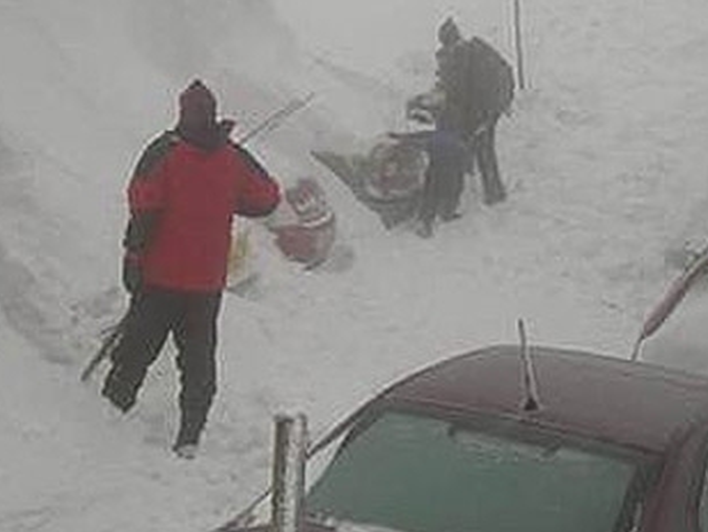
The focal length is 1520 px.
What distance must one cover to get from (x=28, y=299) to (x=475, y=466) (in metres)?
3.96

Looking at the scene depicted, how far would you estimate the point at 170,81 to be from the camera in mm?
12364

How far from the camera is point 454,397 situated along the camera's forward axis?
18.2 feet

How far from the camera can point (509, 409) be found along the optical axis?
17.8ft

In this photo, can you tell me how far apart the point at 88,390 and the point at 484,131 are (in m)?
5.89

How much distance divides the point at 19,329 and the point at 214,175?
164cm

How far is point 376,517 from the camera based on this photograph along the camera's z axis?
16.6 ft

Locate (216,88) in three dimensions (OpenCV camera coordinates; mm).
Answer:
(-1156, -1494, 12826)

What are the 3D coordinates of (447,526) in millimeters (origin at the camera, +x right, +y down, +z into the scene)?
(305, 833, 4986)

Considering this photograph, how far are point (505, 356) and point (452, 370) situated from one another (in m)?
0.30

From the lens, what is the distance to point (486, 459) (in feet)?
17.2

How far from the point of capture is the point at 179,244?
24.4 feet

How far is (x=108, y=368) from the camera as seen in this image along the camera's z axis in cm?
812

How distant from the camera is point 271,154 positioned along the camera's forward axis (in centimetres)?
1244

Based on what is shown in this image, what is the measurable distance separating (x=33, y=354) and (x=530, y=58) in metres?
9.32

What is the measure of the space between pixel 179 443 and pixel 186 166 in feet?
4.47

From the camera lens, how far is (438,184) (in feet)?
41.1

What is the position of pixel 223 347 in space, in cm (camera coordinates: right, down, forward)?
(-77, 48, 914)
